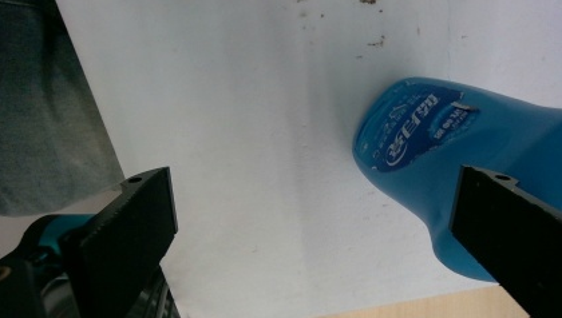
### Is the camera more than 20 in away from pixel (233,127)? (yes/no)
no

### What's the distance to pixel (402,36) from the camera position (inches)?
9.4 in

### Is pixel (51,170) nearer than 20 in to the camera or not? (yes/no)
yes

